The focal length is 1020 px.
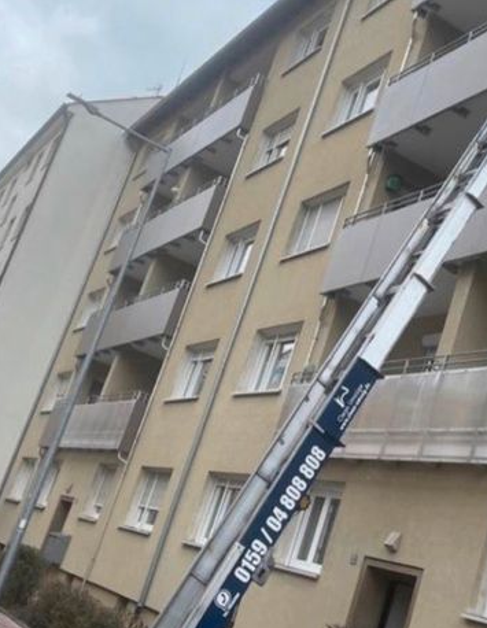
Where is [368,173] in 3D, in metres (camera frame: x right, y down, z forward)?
(2.05, -2.31, 16.59)

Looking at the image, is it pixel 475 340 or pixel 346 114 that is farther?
pixel 346 114

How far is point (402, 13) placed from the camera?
1823 cm

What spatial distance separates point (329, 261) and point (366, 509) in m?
4.81

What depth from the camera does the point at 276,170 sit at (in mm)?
20679

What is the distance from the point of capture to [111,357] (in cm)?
2762

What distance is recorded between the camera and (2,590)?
68.1ft

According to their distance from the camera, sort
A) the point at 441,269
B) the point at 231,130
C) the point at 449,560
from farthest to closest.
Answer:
the point at 231,130 > the point at 441,269 > the point at 449,560

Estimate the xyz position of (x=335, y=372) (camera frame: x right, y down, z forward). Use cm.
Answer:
(83, 53, 917)

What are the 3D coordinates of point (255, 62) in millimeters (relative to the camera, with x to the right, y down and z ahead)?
(326, -6492, 26198)

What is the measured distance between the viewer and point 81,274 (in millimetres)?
34272

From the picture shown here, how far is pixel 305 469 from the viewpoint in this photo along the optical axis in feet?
28.3

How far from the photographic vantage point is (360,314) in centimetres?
948

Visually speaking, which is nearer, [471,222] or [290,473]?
[290,473]

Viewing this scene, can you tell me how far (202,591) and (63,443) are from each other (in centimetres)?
1802

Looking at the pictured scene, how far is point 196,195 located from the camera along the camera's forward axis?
2414cm

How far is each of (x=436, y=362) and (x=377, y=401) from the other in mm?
975

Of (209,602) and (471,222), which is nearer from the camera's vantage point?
(209,602)

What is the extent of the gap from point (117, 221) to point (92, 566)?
15.8 metres

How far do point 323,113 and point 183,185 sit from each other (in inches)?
322

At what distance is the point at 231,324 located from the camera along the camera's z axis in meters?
19.2

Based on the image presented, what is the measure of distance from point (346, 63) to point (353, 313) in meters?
6.01

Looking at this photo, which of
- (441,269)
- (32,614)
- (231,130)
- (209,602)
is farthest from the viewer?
(231,130)
